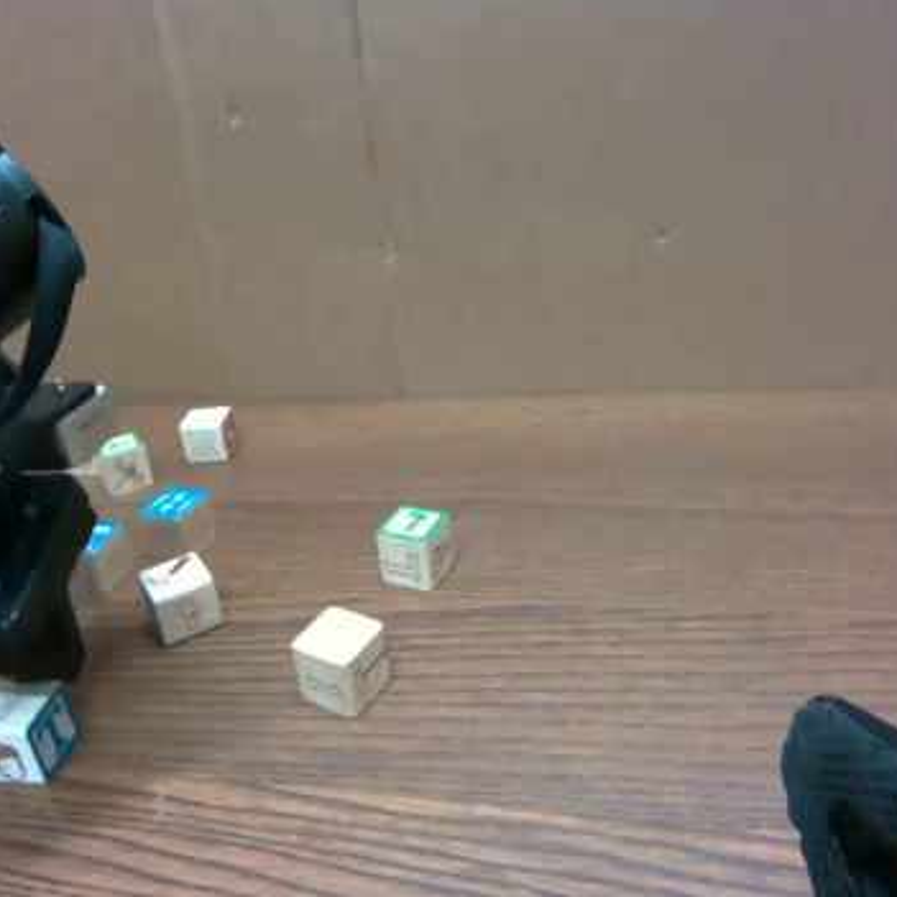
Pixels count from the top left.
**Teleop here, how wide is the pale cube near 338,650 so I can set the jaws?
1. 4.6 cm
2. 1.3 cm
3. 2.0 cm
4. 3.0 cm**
1

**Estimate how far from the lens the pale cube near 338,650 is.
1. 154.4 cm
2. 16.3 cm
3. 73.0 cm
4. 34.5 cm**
4

